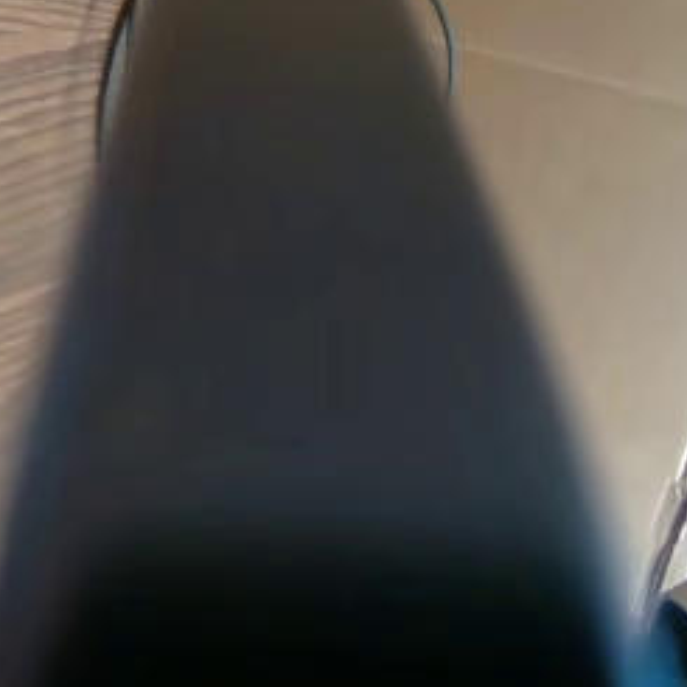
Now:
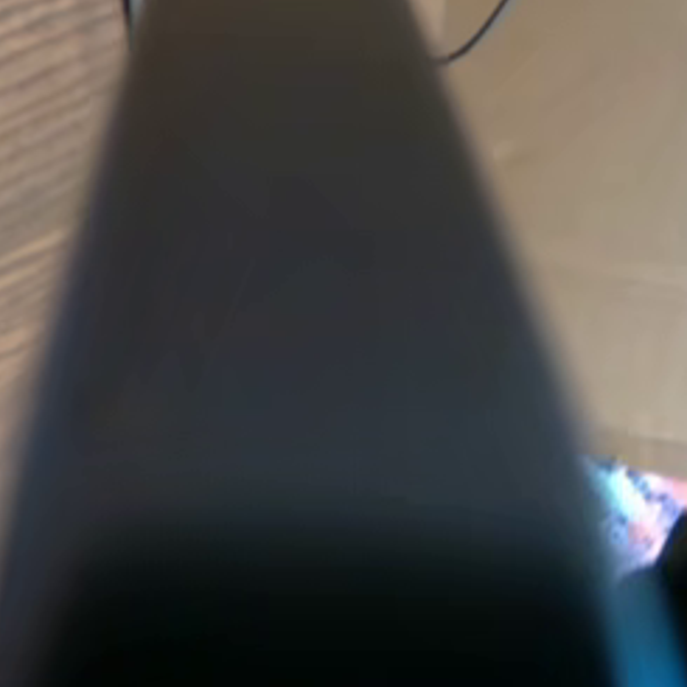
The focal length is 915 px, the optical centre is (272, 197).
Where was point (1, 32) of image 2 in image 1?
[1, 120]
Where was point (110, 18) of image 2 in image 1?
[85, 119]
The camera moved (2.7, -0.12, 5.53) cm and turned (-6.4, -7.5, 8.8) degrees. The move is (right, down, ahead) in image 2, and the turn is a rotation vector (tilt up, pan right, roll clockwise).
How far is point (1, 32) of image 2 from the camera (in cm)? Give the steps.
Same point in image 1: (1, 120)
Lens distortion: small
With the camera's turn undone = (1, 120) rotated by (6.4, 7.5, -8.8) degrees = (108, 53)
Shift in x = 108 − 1 = 107 px
Pixels from centre = 108 − 272 = -164 px
Depth = (focal length × move right − pixels from centre × move ahead) / shift = (915 × 2.7 − (-164) × 5.53) / 107 = (2470.5 − (-906.92)) / 107 = 3377.42 / 107 = 31.6 cm
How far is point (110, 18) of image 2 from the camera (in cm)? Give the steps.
Same point in image 1: (85, 119)
Lens distortion: small
With the camera's turn undone = (85, 119) rotated by (6.4, 7.5, -8.8) degrees = (188, 38)
Shift in x = 188 − 110 = 78 px
Pixels from centre = 188 − 272 = -84 px
Depth = (focal length × move right − pixels from centre × move ahead) / shift = (915 × 2.7 − (-84) × 5.53) / 78 = (2470.5 − (-464.52)) / 78 = 2935.02 / 78 = 37.6 cm
